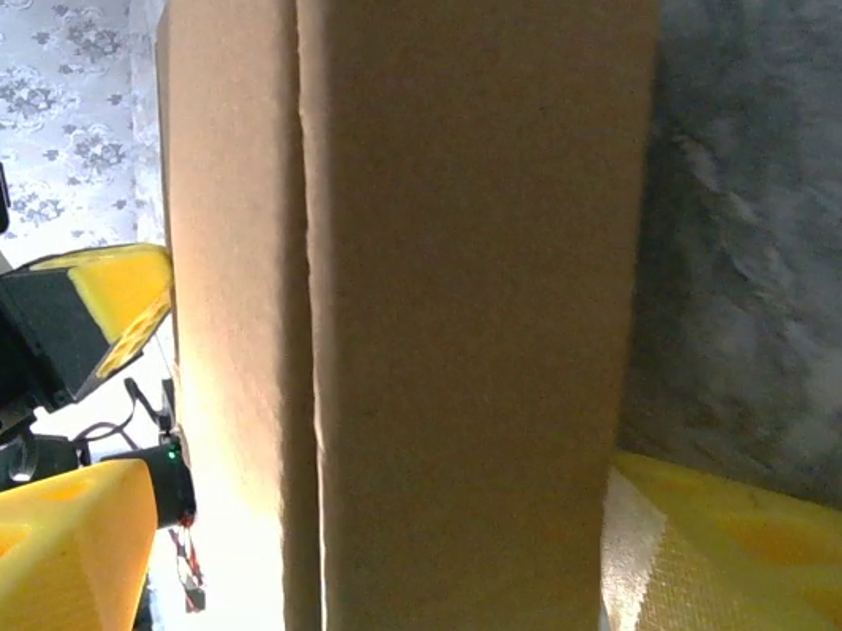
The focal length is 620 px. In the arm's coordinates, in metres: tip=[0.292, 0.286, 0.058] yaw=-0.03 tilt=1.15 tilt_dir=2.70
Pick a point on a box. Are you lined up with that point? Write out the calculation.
Box: at (472, 236)
Going straight down, the gripper lands at: (370, 485)
Error right in the image ≈ 0.032 m
Error up in the image ≈ 0.039 m
Image right, in the arm's axes = (cos(yaw), sin(yaw)) = (cos(-0.03), sin(-0.03)) = (1.000, -0.030)
Image up, in the arm's axes = (-sin(yaw), cos(yaw)) = (0.030, 1.000)
Move = error right × image right + error up × image up = 0.032 × (1.000, -0.030) + 0.039 × (0.030, 1.000) = (0.033, 0.038) m
New position = tip + move = (0.292, 0.286) + (0.033, 0.038) = (0.325, 0.324) m
Distance to move = √(0.033² + 0.038²) = 0.050 m
Lined up (within 0.02 m)? 0.050 ≥ 0.02, so no
